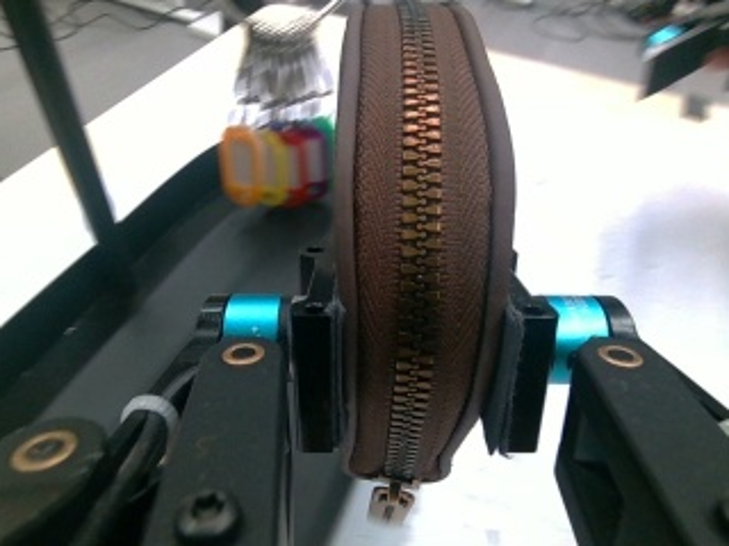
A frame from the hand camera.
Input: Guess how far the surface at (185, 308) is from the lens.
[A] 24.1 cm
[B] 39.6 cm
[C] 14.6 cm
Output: [A] 24.1 cm
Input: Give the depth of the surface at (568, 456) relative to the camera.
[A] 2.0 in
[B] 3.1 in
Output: [B] 3.1 in
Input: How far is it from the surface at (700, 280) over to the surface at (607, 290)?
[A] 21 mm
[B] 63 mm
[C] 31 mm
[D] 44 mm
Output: [B] 63 mm
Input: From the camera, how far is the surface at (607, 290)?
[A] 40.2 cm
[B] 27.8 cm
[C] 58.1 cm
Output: [B] 27.8 cm
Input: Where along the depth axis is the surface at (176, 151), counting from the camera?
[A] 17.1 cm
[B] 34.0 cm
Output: [B] 34.0 cm
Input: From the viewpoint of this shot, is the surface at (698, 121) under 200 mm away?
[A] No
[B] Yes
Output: [A] No
